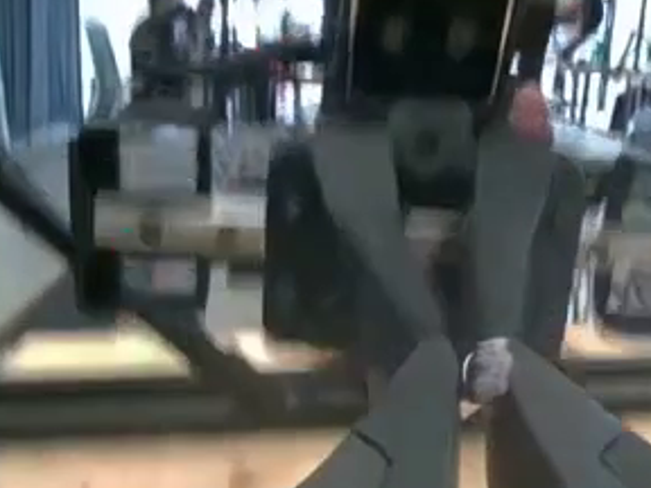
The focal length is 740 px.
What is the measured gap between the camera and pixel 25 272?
3220 millimetres

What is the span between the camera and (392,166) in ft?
0.58

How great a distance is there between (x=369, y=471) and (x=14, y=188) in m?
0.47

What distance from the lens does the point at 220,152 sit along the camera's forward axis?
199mm

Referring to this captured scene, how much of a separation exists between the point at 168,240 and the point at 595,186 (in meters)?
0.12

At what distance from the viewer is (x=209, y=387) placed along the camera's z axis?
56.3cm

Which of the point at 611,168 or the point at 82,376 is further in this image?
the point at 82,376

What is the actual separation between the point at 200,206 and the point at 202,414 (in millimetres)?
364

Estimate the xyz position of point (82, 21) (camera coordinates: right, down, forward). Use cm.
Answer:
(-142.7, -132.3, 452.1)

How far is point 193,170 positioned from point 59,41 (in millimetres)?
4757

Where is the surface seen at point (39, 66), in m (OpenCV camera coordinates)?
(-1.681, -1.054, 4.545)

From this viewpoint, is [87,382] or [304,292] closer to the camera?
[304,292]

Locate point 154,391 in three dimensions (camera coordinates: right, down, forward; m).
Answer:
(-0.126, 0.111, 0.564)

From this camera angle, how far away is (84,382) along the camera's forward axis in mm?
571

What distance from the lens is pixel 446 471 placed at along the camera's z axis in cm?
6.5

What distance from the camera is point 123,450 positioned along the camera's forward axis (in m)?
0.52

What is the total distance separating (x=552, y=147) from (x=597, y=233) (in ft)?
0.10

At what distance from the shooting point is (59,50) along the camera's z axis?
14.964 feet

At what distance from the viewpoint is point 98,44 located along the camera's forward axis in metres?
4.42

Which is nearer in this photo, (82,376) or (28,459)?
(28,459)

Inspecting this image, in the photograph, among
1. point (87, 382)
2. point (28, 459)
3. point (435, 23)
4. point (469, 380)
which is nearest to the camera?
point (469, 380)

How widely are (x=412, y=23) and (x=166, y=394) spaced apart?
0.42m

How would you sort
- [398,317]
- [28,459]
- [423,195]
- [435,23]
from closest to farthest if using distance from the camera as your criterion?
[398,317]
[423,195]
[435,23]
[28,459]
